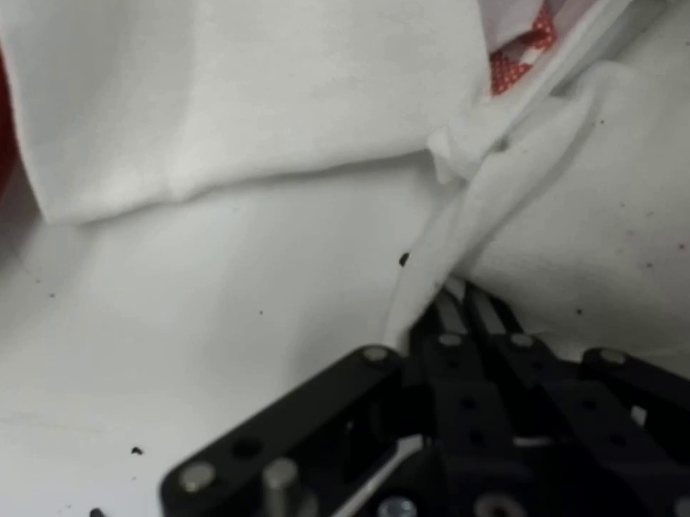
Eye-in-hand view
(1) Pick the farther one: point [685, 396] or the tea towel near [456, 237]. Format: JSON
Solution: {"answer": "tea towel near [456, 237]"}
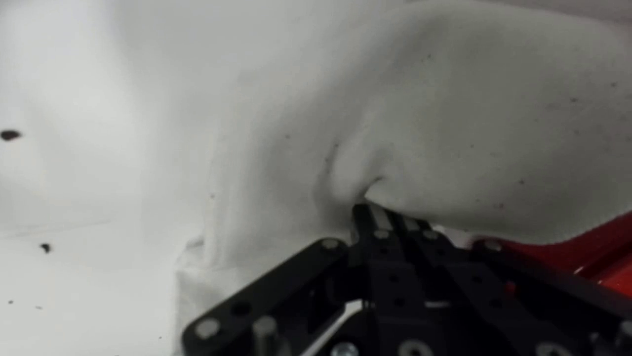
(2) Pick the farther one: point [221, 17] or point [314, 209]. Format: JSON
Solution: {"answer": "point [314, 209]"}
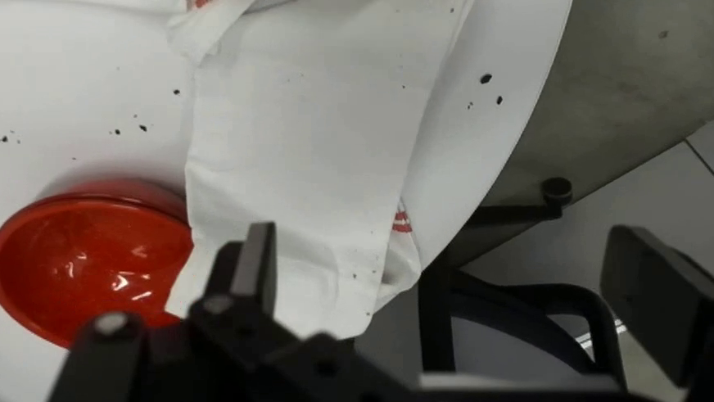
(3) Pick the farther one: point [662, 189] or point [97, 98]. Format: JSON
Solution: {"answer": "point [662, 189]"}
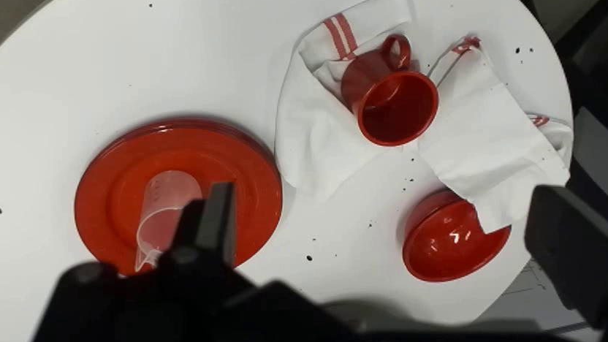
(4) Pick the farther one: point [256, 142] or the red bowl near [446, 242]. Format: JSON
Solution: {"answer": "red bowl near [446, 242]"}
